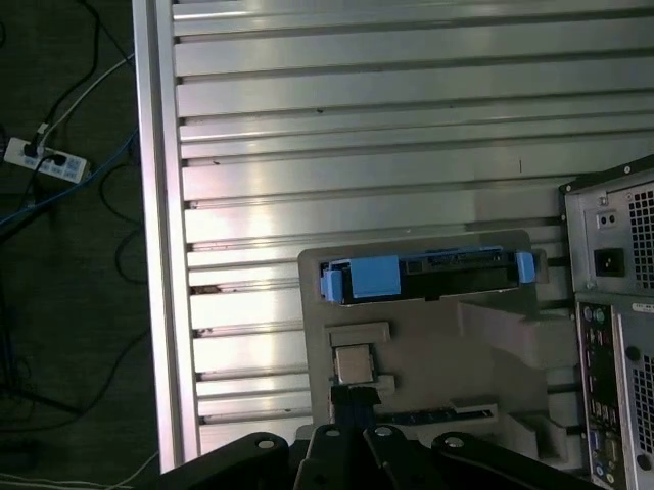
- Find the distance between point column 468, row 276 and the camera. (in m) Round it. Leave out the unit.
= 0.22
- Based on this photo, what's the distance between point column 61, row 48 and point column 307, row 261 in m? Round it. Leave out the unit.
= 1.32
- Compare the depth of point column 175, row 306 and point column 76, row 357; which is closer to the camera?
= point column 175, row 306
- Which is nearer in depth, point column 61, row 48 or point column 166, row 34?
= point column 166, row 34
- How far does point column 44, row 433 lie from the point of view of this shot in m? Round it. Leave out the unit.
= 1.17
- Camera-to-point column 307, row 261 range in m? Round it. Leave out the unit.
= 0.37
